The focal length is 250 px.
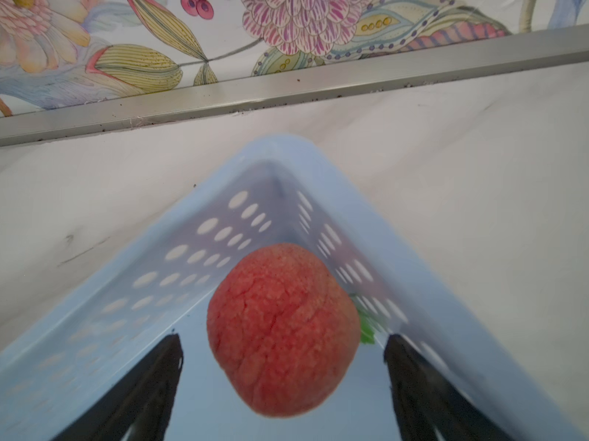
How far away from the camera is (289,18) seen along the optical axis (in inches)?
6.70

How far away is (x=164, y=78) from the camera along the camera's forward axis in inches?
7.78

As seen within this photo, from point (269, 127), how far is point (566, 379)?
0.202 m

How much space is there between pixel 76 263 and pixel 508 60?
1.096 ft

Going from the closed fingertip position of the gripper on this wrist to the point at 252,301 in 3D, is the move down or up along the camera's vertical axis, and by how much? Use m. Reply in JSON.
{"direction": "up", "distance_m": 0.020}

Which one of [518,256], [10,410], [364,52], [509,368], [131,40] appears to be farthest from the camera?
[364,52]

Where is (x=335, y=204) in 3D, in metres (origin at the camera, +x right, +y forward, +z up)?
(0.011, 0.071, 0.004)

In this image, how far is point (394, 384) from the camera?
0.096 meters

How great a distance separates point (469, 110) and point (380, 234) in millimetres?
143

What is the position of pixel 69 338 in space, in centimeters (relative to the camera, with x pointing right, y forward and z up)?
(-7.9, 8.3, -3.8)

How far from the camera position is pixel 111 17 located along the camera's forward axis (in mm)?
152

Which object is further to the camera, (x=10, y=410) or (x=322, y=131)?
(x=322, y=131)

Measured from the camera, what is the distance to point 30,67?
0.173 metres

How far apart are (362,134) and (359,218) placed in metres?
0.110

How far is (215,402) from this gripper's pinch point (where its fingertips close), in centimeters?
7.1

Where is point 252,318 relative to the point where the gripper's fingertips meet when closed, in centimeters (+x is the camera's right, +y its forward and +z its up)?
(-1.0, -0.9, 1.5)

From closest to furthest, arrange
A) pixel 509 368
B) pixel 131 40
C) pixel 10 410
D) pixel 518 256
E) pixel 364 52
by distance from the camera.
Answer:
1. pixel 509 368
2. pixel 10 410
3. pixel 518 256
4. pixel 131 40
5. pixel 364 52

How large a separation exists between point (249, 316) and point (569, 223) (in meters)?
0.174

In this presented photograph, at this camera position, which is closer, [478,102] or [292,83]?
[478,102]

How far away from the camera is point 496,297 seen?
0.136m

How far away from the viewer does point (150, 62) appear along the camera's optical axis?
184 millimetres

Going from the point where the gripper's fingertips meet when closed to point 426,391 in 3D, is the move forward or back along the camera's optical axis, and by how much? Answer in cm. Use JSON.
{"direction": "back", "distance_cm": 2.2}

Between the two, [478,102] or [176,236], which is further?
[478,102]

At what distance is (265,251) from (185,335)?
0.082m

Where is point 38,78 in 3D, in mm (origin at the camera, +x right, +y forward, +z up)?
(-204, 181, 106)

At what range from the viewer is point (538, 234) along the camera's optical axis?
0.141m

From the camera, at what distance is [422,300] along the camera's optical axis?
0.065 meters
